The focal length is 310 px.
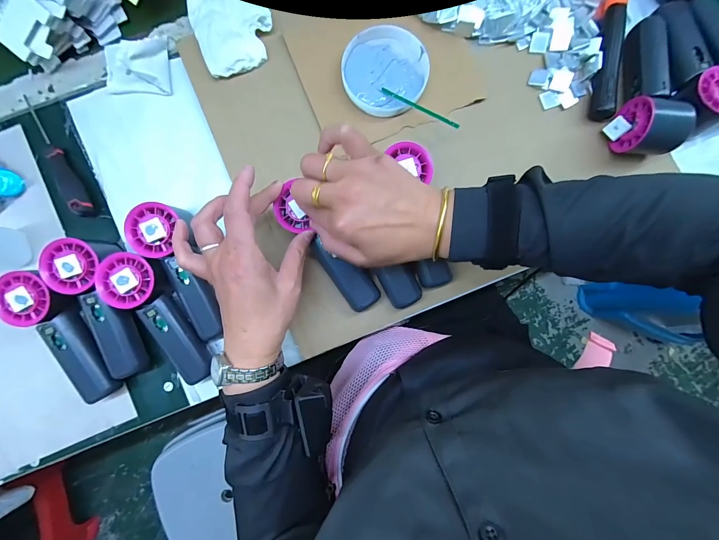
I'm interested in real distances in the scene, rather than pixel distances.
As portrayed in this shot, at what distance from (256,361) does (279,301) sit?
0.056m

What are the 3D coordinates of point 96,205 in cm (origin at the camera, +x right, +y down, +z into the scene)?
(-31.2, -7.6, 37.3)

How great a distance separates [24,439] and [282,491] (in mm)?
329

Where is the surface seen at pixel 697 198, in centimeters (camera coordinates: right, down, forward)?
(21.5, -4.6, 20.0)

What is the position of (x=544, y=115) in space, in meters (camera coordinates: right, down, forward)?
(0.227, -0.190, 0.387)

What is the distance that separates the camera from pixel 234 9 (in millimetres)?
378

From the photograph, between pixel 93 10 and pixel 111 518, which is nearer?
pixel 93 10

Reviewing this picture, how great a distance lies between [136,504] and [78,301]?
112.3 centimetres

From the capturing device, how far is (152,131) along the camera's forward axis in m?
0.388

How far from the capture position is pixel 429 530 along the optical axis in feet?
0.553

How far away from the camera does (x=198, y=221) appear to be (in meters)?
0.277

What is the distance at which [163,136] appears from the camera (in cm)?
39.1

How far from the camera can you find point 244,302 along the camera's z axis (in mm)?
268

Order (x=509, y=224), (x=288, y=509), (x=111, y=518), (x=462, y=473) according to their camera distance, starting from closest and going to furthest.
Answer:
(x=462, y=473) < (x=509, y=224) < (x=288, y=509) < (x=111, y=518)

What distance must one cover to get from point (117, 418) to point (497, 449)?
16.11 inches

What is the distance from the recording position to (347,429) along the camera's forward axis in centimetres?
36.6

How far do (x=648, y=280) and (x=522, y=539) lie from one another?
7.85 inches

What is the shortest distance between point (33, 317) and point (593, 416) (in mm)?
486

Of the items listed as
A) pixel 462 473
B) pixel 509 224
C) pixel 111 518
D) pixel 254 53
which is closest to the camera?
pixel 462 473

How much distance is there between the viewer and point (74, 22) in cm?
37.0

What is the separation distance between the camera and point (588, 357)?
375 mm

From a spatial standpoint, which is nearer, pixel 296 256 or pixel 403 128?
pixel 296 256

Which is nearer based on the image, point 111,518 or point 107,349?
point 107,349
